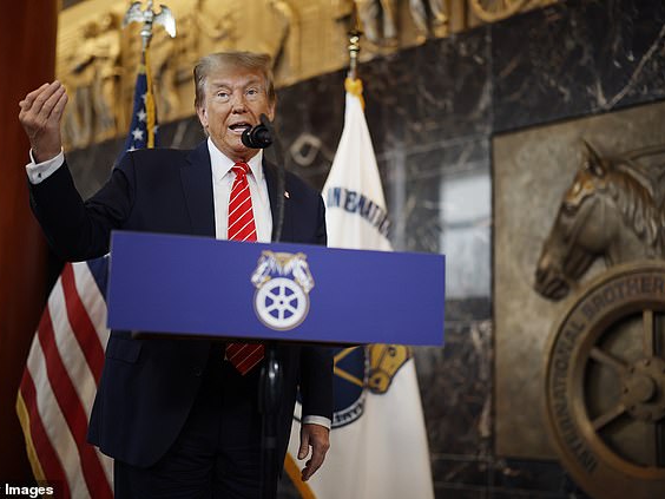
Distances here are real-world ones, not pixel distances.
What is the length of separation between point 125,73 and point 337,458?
561 centimetres

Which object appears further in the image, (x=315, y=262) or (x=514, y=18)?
(x=514, y=18)

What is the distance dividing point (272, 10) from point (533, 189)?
294 centimetres

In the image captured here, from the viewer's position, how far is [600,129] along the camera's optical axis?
5334mm

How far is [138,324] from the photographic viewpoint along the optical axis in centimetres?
192

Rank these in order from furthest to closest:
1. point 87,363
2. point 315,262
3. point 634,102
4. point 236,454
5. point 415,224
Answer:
point 415,224
point 634,102
point 87,363
point 236,454
point 315,262

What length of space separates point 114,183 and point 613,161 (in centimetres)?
337

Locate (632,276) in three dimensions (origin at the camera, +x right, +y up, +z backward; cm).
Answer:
(154, -14, -505)

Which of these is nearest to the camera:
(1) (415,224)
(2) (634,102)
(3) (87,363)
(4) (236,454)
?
(4) (236,454)

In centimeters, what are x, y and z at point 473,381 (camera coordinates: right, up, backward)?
(83, -78, -579)

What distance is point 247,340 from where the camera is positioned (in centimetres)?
208

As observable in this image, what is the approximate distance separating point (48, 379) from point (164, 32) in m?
5.17

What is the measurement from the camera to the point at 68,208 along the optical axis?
229 centimetres

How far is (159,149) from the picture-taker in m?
2.80

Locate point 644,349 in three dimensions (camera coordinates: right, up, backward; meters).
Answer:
(1.59, -0.51, -5.02)

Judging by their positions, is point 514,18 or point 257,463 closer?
point 257,463

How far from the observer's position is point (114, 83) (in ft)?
29.7

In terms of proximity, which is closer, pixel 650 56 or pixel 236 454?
pixel 236 454

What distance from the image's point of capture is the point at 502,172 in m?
5.78

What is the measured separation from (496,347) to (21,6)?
3.18 meters

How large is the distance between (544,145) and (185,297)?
3.99 m

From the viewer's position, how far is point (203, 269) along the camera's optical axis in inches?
77.9

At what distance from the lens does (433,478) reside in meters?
5.85
